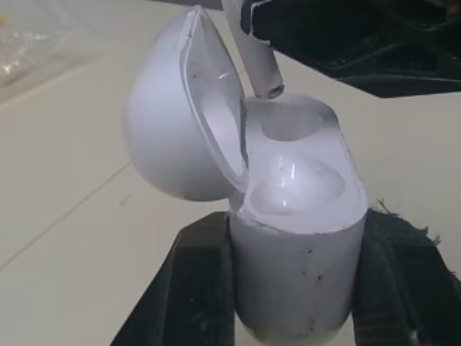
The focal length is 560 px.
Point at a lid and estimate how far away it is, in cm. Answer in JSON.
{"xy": [184, 115], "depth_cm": 7.4}
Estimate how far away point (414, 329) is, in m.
0.06
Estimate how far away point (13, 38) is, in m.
0.49
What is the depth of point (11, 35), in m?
0.50
